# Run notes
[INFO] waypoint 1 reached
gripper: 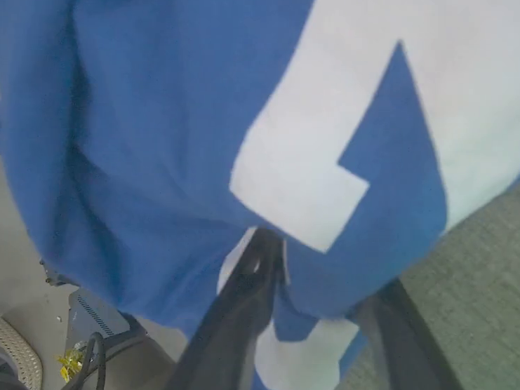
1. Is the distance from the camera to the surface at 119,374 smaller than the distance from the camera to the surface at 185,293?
No.
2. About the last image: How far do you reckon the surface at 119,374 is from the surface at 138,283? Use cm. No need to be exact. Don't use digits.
Twenty-six centimetres.
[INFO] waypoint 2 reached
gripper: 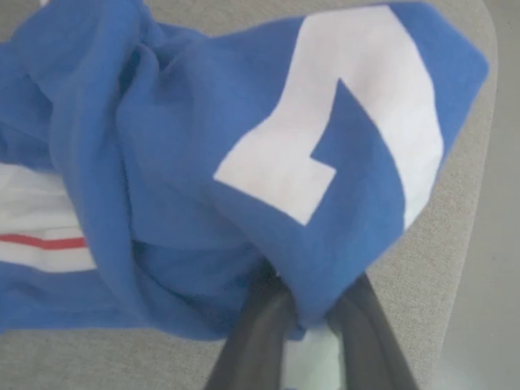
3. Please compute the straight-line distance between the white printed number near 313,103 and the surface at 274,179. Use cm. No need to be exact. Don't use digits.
Two centimetres.
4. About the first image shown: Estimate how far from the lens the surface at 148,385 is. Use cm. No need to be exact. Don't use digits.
Thirty-two centimetres.
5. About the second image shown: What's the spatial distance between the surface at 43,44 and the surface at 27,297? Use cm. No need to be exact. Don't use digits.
Ten centimetres.
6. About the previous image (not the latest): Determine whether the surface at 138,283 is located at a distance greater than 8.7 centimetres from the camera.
Yes.
